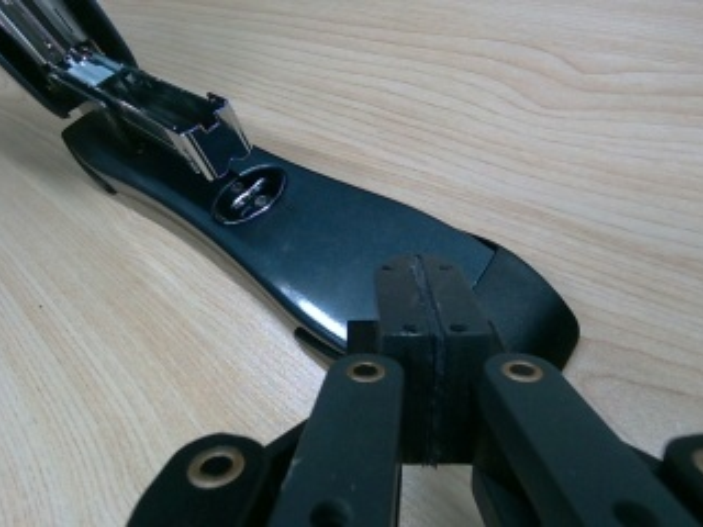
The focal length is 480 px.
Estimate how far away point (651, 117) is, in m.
0.160
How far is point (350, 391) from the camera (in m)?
0.061
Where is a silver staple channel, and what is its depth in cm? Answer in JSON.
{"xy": [154, 108], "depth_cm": 15.8}
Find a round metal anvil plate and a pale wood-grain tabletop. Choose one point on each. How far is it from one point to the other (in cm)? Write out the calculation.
Round metal anvil plate: at (247, 196), depth ~ 16.2 cm
Pale wood-grain tabletop: at (620, 141), depth ~ 15.7 cm
Difference in the image plane ~ 12.6 cm
Depth difference = 16.2 - 15.7 = 0.5 cm
Straight-line distance = sqrt(difference in the image plane**2 + depth difference**2) = sqrt(12.6**2 + 0.5**2) = 12.6 cm
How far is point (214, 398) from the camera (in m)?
0.135
